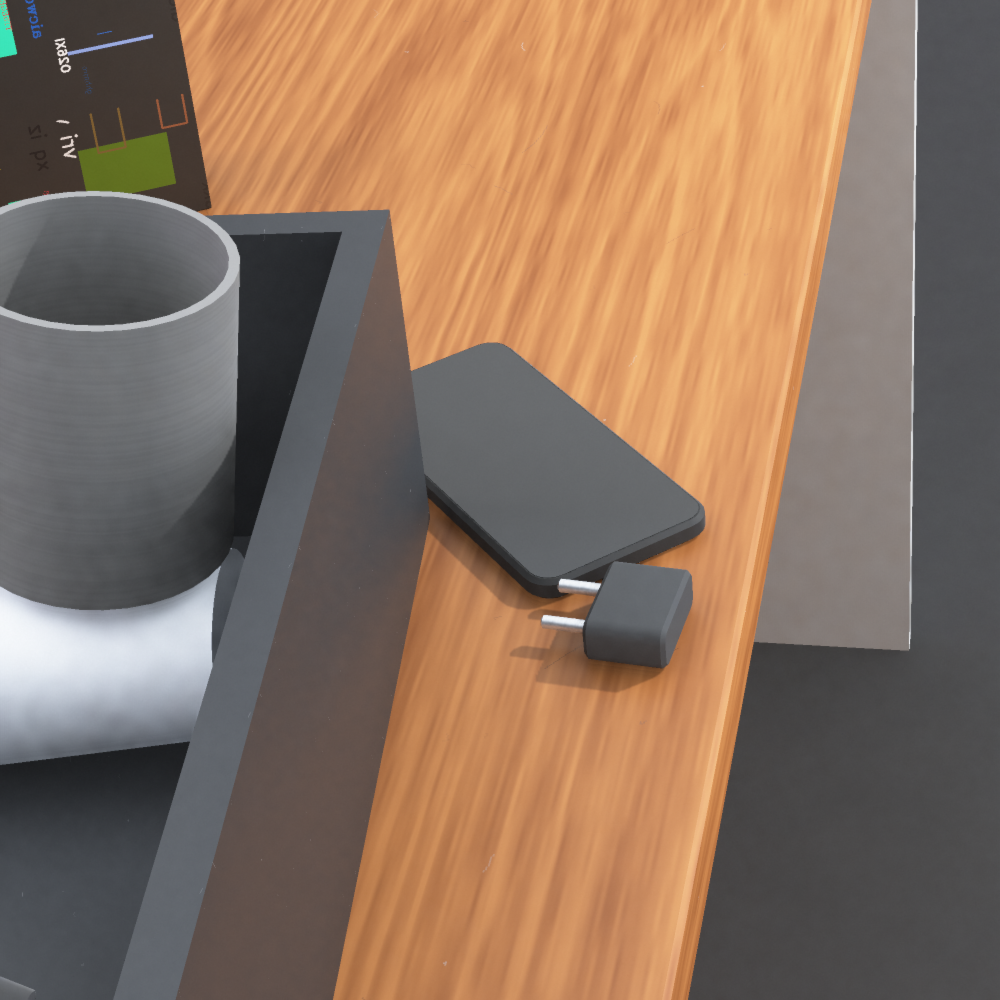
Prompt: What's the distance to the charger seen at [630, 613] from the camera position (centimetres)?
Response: Its depth is about 75.7 cm.

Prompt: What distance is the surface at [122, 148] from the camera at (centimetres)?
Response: Approximately 100.2 cm.

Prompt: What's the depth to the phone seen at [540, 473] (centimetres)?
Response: The phone seen at [540, 473] sits about 83.5 cm away.

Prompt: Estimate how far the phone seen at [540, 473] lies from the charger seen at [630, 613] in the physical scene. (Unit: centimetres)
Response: 9.4 cm or so.

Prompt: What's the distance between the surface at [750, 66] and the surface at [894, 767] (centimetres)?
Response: Somewhere around 63.7 cm.

